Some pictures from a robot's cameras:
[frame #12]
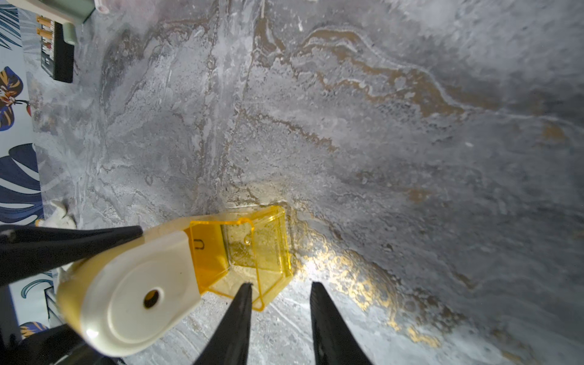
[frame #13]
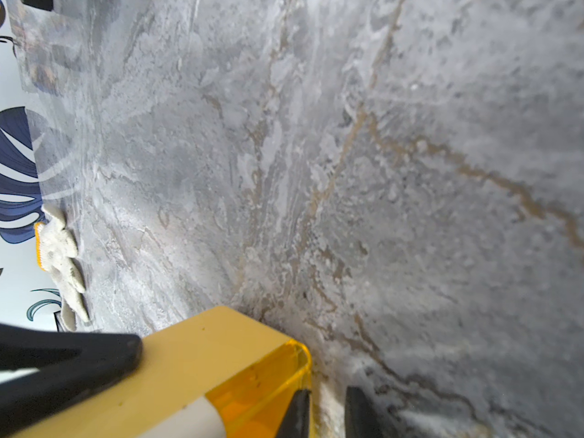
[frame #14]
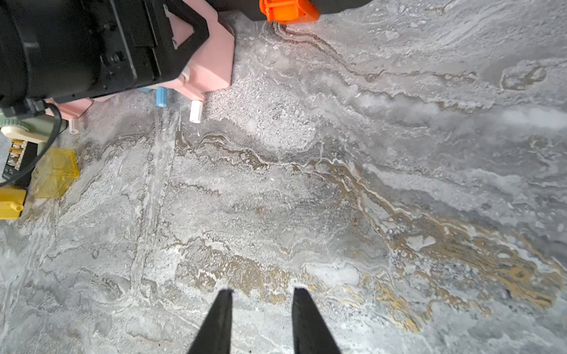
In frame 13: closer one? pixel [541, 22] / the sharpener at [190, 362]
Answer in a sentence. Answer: It looks like pixel [541, 22] is nearer.
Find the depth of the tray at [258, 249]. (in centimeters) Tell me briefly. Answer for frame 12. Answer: About 13.1cm from the camera.
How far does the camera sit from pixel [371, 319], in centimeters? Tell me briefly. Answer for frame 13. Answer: 8.4cm, roughly.
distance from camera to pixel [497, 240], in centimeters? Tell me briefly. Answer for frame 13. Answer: Somewhere near 5.7cm.
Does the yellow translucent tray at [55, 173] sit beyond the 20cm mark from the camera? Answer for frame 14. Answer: Yes
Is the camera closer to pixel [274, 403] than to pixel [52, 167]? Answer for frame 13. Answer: Yes
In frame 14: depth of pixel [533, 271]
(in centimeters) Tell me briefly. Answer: 16.0cm, roughly.
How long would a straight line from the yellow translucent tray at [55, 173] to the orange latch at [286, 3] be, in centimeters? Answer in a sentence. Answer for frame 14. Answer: My estimate is 36.4cm.
